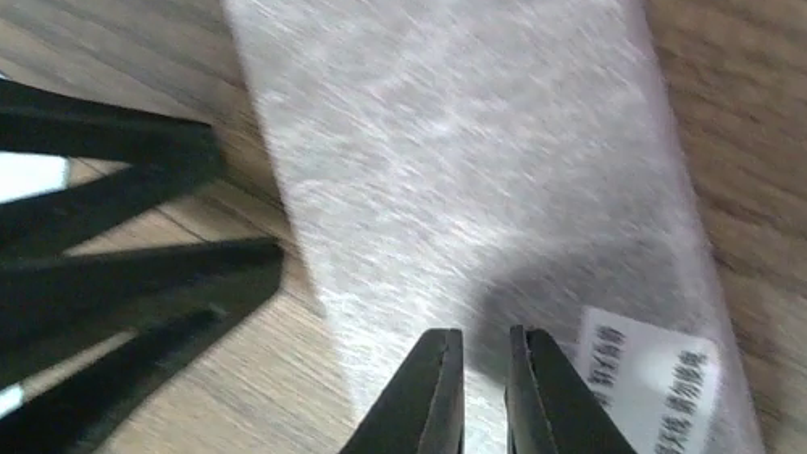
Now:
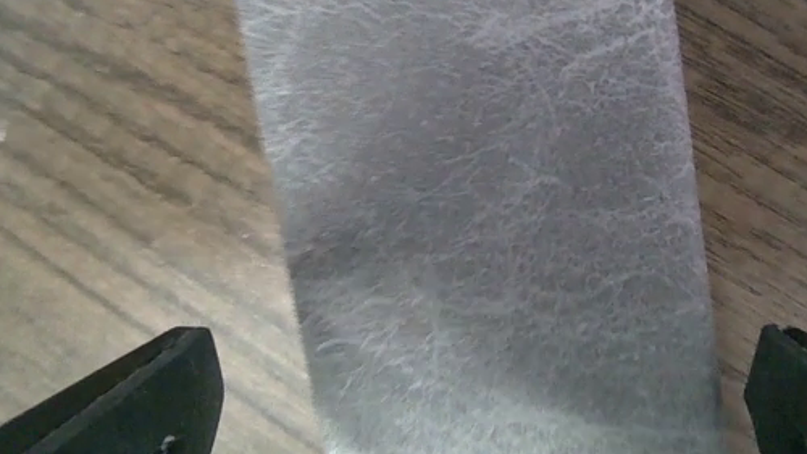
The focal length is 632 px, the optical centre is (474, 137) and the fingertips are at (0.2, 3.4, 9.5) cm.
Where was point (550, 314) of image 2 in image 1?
[492, 127]
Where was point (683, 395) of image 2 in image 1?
[633, 193]
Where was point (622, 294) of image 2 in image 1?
[556, 94]
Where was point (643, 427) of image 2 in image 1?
[598, 233]
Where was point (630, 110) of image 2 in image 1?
out of view
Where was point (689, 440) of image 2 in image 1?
[646, 241]
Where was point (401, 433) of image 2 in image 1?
[374, 269]
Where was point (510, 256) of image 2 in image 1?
[447, 72]
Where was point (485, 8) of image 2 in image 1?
out of view
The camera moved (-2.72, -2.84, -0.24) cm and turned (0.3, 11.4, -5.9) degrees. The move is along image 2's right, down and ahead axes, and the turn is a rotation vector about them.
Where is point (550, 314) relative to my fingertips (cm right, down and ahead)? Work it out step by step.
Match in image 1: (492, 127)
Lens distortion: small
With the camera's turn undone = (492, 127) rotated by (-0.3, -11.4, 5.9) degrees = (366, 126)
Parallax in y = 126 - 314 = -188 px
Pixels from centre = 126 - 137 = -11 px
Depth = (focal length * move down - pixels from centre * move ahead) / parallax = (632 * (-2.84) - (-11) * (-0.24)) / (-188) = (-1794.88 - 2.64) / (-188) = -1797.52 / (-188) = 9.6 cm
Right of the camera = (x - centre x) * depth / focal length = (550 - 474) * 9.6 / 632 = 1.2 cm
Down from the camera = (y - centre y) * depth / focal length = (314 - 137) * 9.6 / 632 = 2.7 cm
From the fingertips = (right, down, depth) - fingertips = (1.2, 2.7, 9.6) - (0.2, 3.4, 9.5) = (1.0, -0.7, 0.1) cm
Is that point where the fingertips would close? yes
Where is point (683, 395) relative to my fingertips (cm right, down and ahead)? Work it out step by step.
Match in image 1: (633, 193)
Lens distortion: small
With the camera's turn undone = (633, 193) rotated by (-0.3, -11.4, 5.9) degrees = (498, 204)
Parallax in y = 204 - 395 = -191 px
Pixels from centre = 204 - 137 = 67 px
Depth = (focal length * move down - pixels from centre * move ahead) / parallax = (632 * (-2.84) - 67 * (-0.24)) / (-191) = (-1794.88 - (-16.08)) / (-191) = -1778.8 / (-191) = 9.3 cm
Right of the camera = (x - centre x) * depth / focal length = (683 - 474) * 9.3 / 632 = 3.1 cm
Down from the camera = (y - centre y) * depth / focal length = (395 - 137) * 9.3 / 632 = 3.8 cm
From the fingertips = (right, down, depth) - fingertips = (3.1, 3.8, 9.3) - (0.2, 3.4, 9.5) = (2.9, 0.4, -0.2) cm
Is that point where the fingertips would close? maybe
